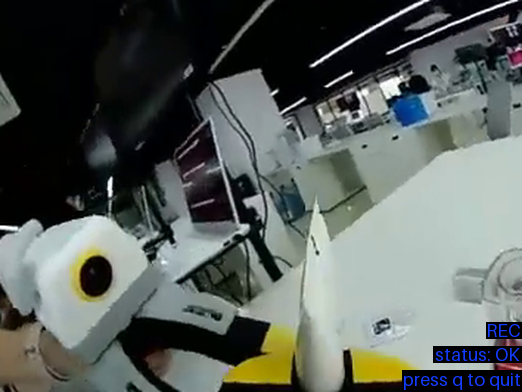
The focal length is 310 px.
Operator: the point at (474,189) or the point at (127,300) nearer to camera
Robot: point at (127,300)
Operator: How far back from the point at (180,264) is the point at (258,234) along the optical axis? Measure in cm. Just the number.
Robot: 18.3
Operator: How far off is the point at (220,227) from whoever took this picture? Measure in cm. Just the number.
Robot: 71.8
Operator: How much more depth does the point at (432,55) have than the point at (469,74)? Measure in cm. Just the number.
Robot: 70.1
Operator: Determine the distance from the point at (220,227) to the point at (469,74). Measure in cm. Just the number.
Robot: 516.5
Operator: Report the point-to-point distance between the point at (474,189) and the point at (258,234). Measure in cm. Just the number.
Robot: 54.3
